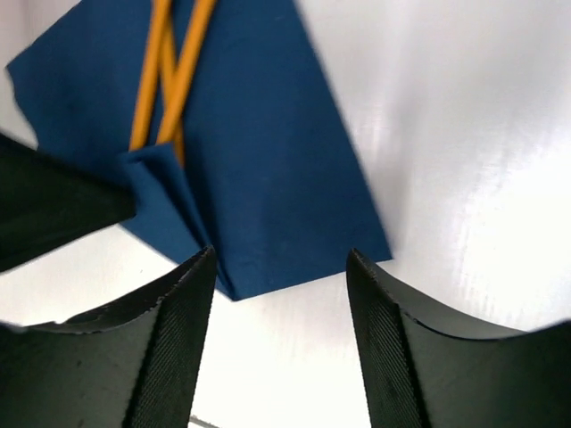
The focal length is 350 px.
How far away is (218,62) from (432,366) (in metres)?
0.178

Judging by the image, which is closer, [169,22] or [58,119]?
[169,22]

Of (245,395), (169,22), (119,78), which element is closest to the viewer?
(169,22)

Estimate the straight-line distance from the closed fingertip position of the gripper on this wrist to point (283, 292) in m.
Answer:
0.064

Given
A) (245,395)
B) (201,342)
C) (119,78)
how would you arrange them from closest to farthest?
(201,342), (119,78), (245,395)

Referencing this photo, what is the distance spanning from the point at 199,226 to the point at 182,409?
0.372 feet

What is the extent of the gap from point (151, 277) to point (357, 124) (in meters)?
0.169

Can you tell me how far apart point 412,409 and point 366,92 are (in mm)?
138

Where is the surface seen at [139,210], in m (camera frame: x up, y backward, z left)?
(0.002, -0.213, 0.090)

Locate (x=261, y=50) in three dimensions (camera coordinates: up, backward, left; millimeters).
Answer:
(84, -179, 13)

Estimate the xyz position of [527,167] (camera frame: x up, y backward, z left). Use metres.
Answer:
(0.020, -0.152, -0.106)

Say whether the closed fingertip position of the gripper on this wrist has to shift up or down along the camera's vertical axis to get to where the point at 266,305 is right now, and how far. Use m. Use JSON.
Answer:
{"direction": "down", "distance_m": 0.038}

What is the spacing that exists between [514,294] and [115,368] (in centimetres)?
17.3

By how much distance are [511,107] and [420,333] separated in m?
0.128

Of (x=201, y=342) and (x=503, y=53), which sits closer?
(x=201, y=342)

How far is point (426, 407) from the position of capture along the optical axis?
0.068m

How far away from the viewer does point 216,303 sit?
225 millimetres

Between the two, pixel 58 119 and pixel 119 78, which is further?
pixel 58 119

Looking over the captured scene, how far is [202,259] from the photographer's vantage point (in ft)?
0.419

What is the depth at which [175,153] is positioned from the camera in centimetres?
19.2

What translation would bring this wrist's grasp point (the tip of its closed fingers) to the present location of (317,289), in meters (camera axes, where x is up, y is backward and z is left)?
(-0.025, -0.049, -0.020)

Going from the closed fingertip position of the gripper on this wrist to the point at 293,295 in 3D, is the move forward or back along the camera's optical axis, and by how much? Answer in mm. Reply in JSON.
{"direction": "forward", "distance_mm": 55}

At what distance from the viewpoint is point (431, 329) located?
0.224 ft

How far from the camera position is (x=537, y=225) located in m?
0.156

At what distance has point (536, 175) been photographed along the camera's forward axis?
0.151 meters

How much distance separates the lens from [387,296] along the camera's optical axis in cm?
9.3

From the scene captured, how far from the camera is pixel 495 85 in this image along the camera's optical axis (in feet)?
0.490
